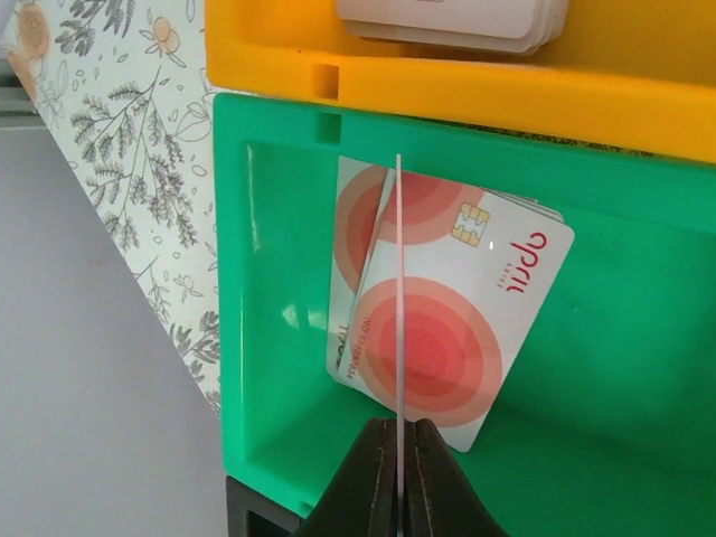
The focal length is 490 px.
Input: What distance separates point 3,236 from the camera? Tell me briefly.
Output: Its depth is about 297mm.
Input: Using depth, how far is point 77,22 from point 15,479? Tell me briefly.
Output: Straight line: 234mm.
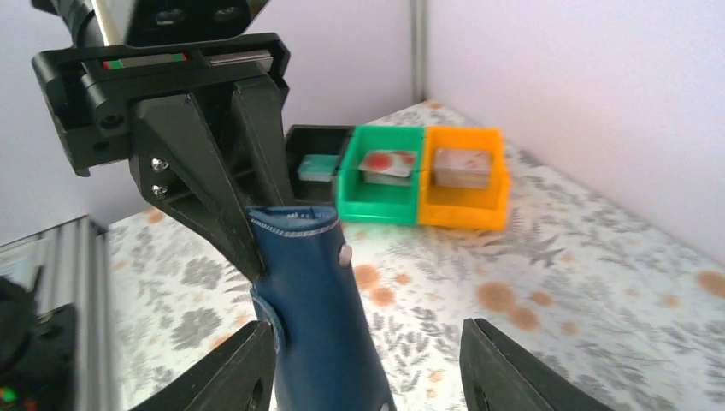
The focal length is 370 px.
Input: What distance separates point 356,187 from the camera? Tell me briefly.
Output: Its depth is about 613mm.
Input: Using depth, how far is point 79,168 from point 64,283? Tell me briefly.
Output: Straight line: 526mm.
